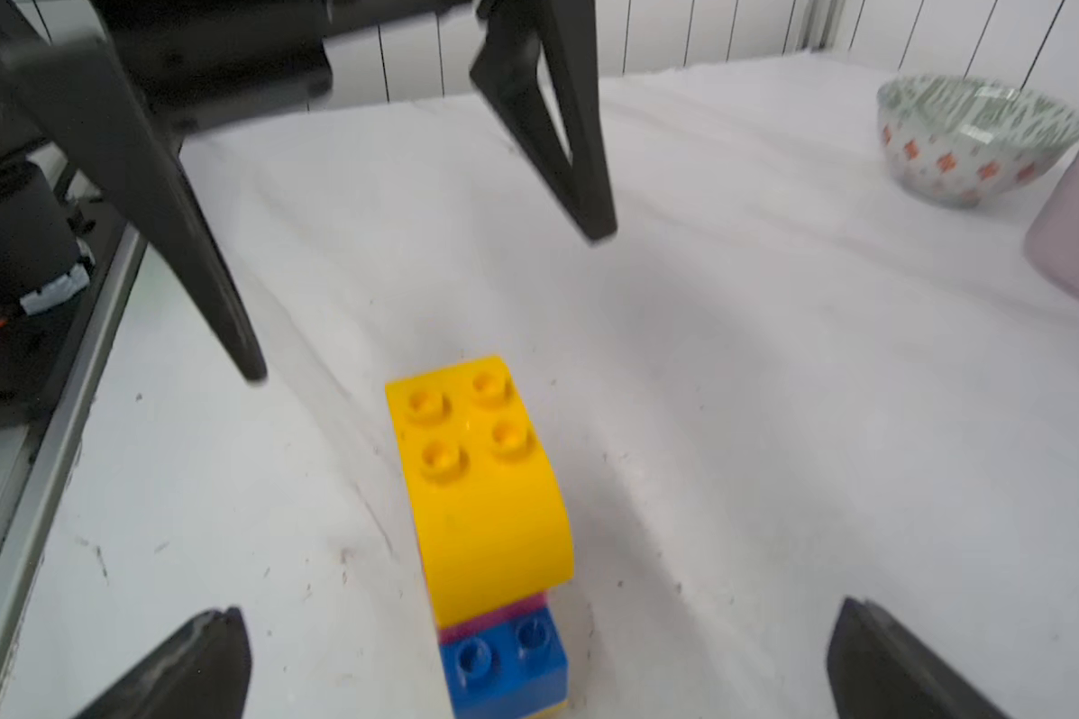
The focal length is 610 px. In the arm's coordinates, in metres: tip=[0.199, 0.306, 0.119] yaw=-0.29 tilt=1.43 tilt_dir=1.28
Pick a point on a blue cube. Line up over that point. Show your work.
Blue cube: pixel (506, 678)
Spot straight below the gripper: below the picture
Error right in the picture ≈ -0.006 m
Error up in the picture ≈ 0.028 m
Picture right, in the arm's axes = (cos(yaw), sin(yaw)) = (cos(-0.29), sin(-0.29)) = (0.958, -0.286)
Picture up, in the arm's axes = (-sin(yaw), cos(yaw)) = (0.286, 0.958)
Move = error right × picture right + error up × picture up = -0.006 × (0.958, -0.286) + 0.028 × (0.286, 0.958) = (0.002, 0.029) m
Goal = tip + move = (0.199, 0.306) + (0.002, 0.029) = (0.201, 0.335) m
Length of the move = √(0.002² + 0.029²) = 0.029 m
Already lined up (within 0.02 m)? 0.029 ≥ 0.02, so no
